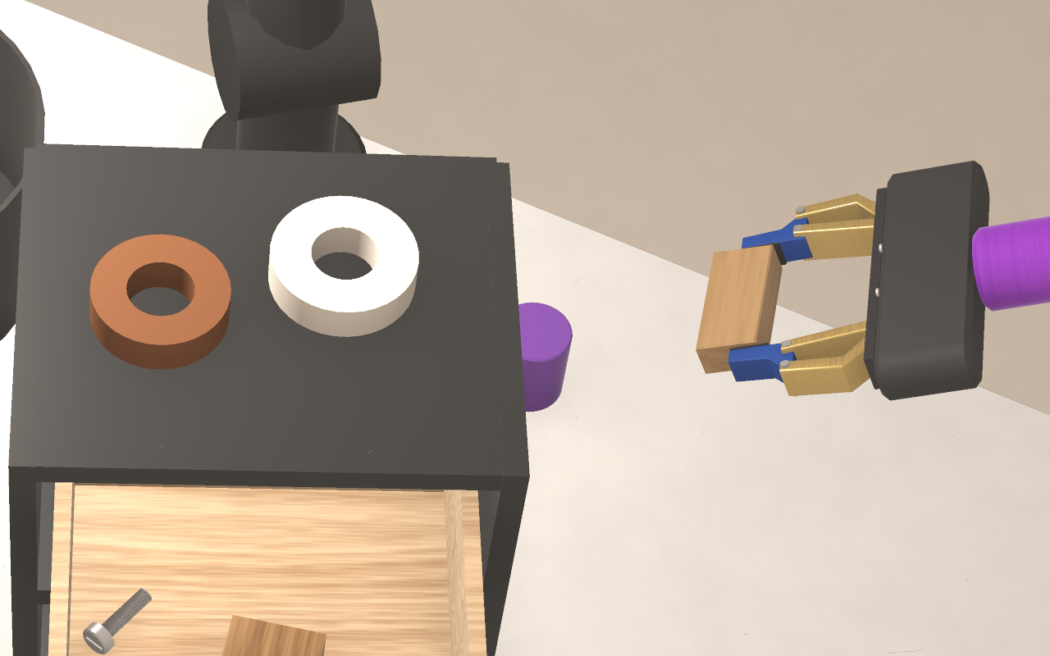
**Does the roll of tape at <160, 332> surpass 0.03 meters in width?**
Yes

